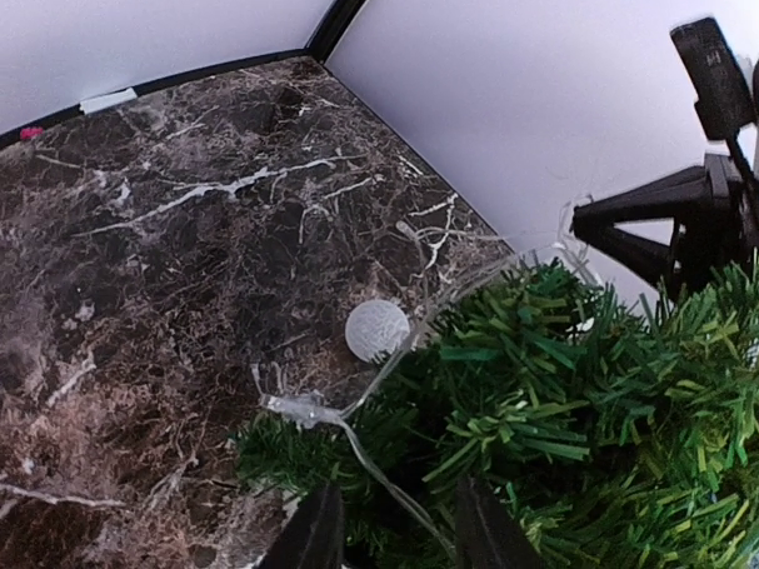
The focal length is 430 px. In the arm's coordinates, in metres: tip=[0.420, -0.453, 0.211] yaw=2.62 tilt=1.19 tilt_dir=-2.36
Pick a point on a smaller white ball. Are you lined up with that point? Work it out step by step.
Smaller white ball: pixel (376, 328)
Where the gripper would land if it went straight down: (226, 527)
Error right in the image ≈ 0.102 m
Error up in the image ≈ 0.181 m
Image right, in the arm's axes = (cos(yaw), sin(yaw)) = (cos(2.62), sin(2.62)) = (-0.867, 0.498)
Image up, in the arm's axes = (-sin(yaw), cos(yaw)) = (-0.498, -0.867)
Move = error right × image right + error up × image up = 0.102 × (-0.867, 0.498) + 0.181 × (-0.498, -0.867) = (-0.179, -0.106) m
Goal = tip + move = (0.420, -0.453) + (-0.179, -0.106) = (0.241, -0.559) m
Distance to move = √((-0.179)² + (-0.106)²) = 0.208 m
Lined up (within 0.02 m)? 0.208 ≥ 0.02, so no
